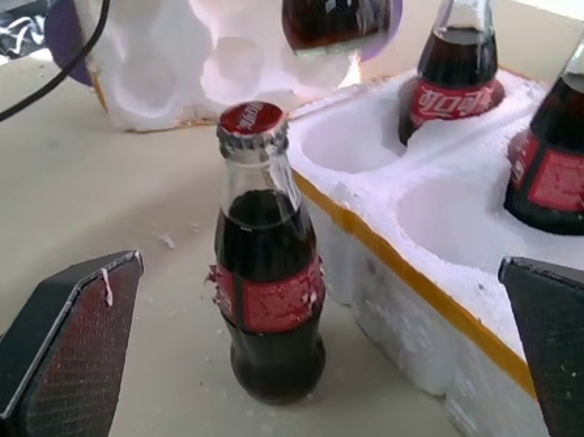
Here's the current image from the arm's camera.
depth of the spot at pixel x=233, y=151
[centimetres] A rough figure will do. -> 21 centimetres
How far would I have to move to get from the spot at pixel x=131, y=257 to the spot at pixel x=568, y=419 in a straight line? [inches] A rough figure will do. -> 3 inches
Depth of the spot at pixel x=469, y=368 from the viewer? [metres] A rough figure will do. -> 0.24 metres
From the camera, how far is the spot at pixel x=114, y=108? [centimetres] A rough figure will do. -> 50 centimetres
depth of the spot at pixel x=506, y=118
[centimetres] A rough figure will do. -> 32 centimetres
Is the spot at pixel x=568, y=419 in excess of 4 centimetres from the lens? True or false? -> true
